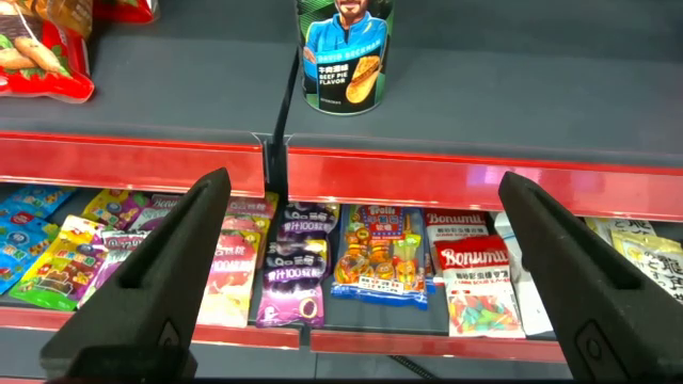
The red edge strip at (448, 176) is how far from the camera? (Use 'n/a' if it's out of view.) Somewhere near 0.244 m.
